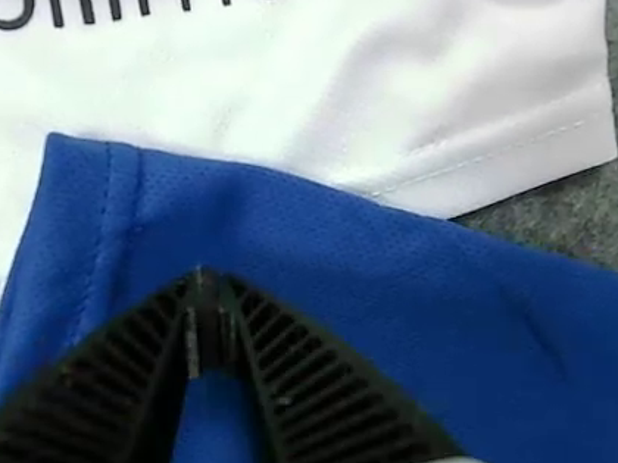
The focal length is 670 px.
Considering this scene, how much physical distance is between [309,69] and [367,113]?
0.052ft

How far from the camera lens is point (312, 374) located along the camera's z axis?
10.1 cm

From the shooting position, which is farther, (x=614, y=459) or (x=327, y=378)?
(x=614, y=459)

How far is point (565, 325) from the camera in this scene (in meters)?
0.14

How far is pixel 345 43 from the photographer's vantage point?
144mm

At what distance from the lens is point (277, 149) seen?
0.468 feet

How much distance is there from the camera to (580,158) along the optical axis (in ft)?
0.50

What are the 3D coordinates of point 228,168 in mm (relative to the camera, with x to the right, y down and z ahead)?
(-16, -12, 129)

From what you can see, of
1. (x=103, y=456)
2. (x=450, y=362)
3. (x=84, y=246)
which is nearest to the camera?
(x=103, y=456)

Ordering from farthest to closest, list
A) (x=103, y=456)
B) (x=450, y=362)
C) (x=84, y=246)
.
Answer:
(x=450, y=362) > (x=84, y=246) > (x=103, y=456)

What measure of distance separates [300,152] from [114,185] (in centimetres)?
4.1

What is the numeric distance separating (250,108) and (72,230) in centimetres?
4.6

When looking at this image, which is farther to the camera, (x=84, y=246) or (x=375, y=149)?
(x=375, y=149)

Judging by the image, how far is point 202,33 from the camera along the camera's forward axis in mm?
139

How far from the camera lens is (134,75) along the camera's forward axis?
0.14m

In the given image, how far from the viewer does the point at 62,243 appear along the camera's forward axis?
0.395ft

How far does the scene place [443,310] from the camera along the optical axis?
141mm

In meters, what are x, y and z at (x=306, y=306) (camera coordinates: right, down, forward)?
(-0.001, 0.015, 0.136)

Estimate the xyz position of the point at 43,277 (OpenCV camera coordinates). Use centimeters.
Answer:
(-4.8, 0.8, 11.9)

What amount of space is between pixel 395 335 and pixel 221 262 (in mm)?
38

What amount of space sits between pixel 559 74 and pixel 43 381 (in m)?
0.12

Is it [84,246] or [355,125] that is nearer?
[84,246]

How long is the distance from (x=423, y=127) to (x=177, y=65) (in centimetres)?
5.5
